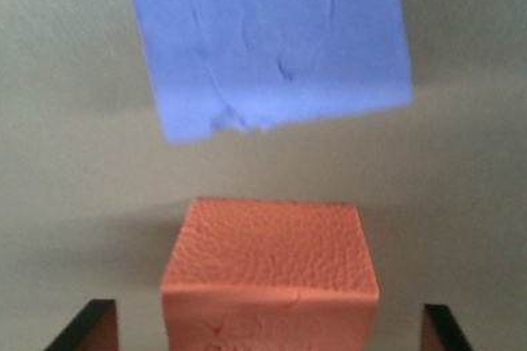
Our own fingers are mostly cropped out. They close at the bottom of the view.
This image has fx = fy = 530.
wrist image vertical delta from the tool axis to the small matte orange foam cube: 0.023 m up
